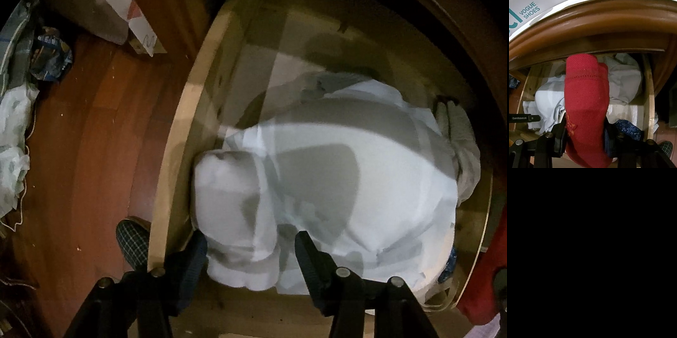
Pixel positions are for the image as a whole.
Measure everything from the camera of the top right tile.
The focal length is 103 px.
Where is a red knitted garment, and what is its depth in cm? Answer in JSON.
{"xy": [586, 93], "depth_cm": 9.1}
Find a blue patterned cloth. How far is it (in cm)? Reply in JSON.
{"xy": [628, 127], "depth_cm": 18.4}
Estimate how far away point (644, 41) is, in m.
0.10
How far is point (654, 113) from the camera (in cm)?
13.9
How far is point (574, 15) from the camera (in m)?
0.07
